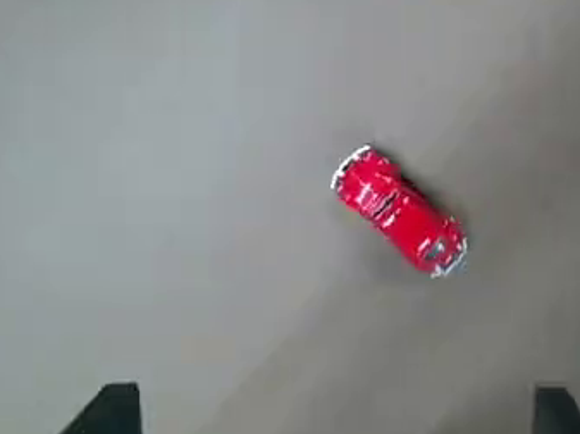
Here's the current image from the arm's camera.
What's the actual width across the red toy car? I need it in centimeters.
4.0 centimetres.
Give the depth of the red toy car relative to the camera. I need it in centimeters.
49.9 centimetres.
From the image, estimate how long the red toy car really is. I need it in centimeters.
12.0 centimetres.
